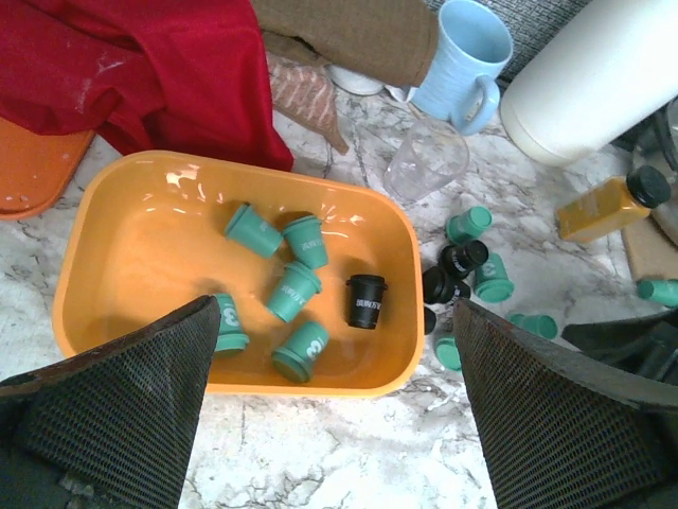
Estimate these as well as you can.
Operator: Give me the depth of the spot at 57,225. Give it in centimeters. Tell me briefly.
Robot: Somewhere near 31.5 centimetres.
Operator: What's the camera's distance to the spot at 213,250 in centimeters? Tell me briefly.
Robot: About 34.3 centimetres.
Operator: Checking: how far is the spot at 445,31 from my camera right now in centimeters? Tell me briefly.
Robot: It's about 40.7 centimetres away.
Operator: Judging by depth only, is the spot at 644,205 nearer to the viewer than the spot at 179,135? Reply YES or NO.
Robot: NO.
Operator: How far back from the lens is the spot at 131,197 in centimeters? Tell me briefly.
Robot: Estimated at 31.3 centimetres.
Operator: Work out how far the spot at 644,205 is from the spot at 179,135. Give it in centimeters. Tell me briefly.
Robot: Straight line: 44.8 centimetres.
